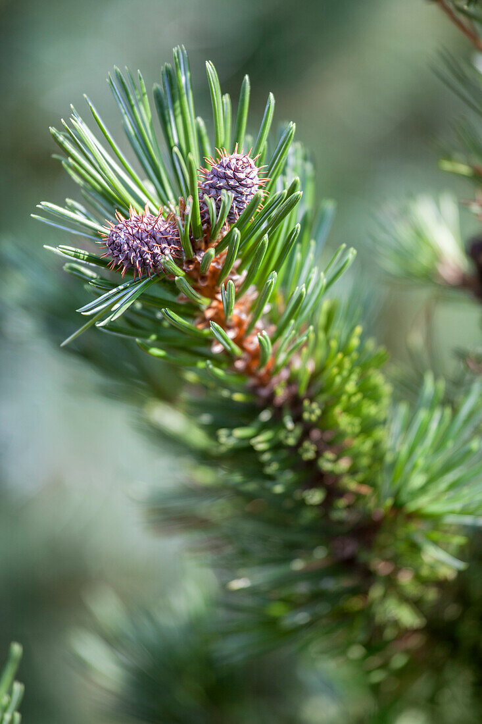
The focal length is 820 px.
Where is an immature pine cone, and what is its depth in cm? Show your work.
Location: (142, 241)
Edges: (106, 247), (178, 235)
Apparent size = sqrt((178 - 106)**2 + (247 - 235)**2) = 73 px
Physical size ~ 1.8 cm
Distance from the camera = focal length * physical size / apparent size = 820 * 1.8 / 73 = 20.2 cm
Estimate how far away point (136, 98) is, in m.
0.219
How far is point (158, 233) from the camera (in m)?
0.205
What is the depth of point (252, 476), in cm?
27.0
